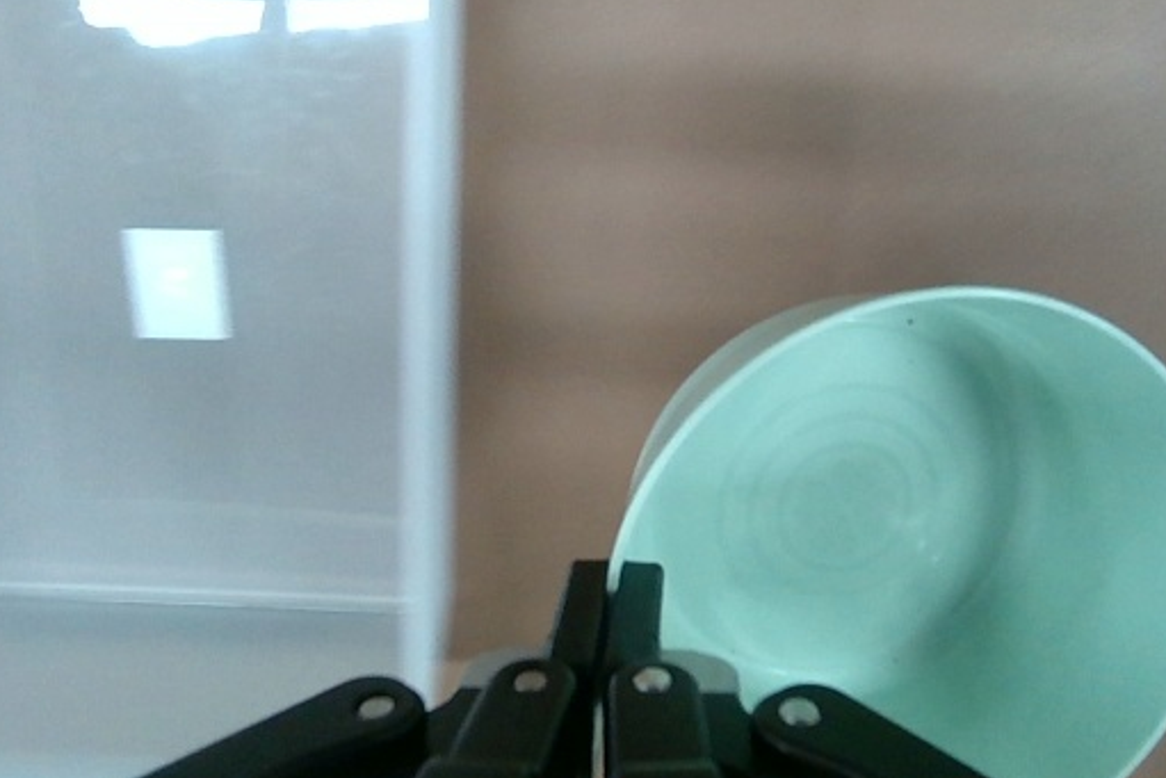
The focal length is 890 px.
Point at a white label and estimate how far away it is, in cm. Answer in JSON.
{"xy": [172, 265], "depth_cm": 35.3}
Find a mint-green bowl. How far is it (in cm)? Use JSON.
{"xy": [938, 505], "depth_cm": 21.9}
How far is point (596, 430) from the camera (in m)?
0.384
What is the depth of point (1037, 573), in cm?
20.6
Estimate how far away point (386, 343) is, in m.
0.368
